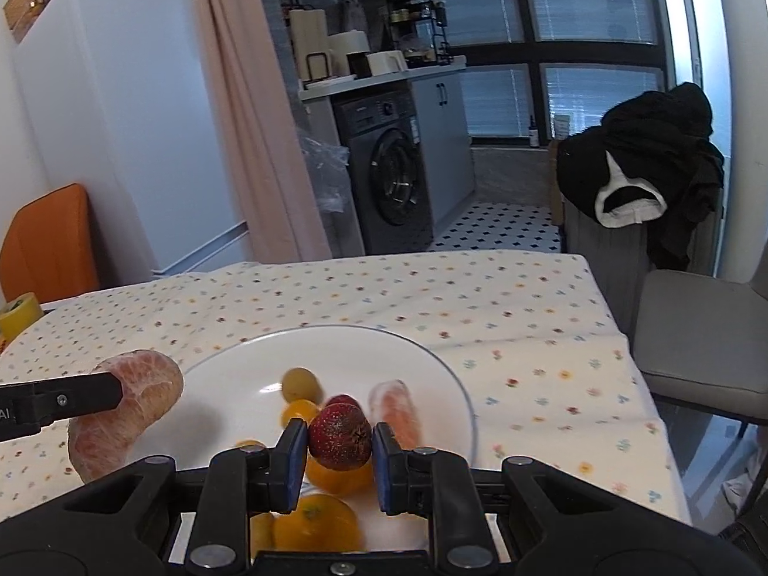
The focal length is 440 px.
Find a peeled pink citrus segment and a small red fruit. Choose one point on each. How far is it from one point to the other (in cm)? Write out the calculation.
Peeled pink citrus segment: pixel (100, 442), depth ≈ 18.6 cm
Small red fruit: pixel (341, 445), depth ≈ 13.2 cm
Difference across the image ≈ 12.1 cm
Depth difference = 18.6 - 13.2 = 5.4 cm
Total distance = sqrt(difference across the image^2 + depth difference^2) = sqrt(12.1^2 + 5.4^2) = 13.3 cm
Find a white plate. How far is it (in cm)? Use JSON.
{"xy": [230, 400], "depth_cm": 29.4}
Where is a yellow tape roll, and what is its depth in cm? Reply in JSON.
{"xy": [22, 312], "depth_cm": 52.0}
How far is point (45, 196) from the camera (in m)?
1.078
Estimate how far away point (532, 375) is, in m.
0.270
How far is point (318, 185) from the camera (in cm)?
146.1
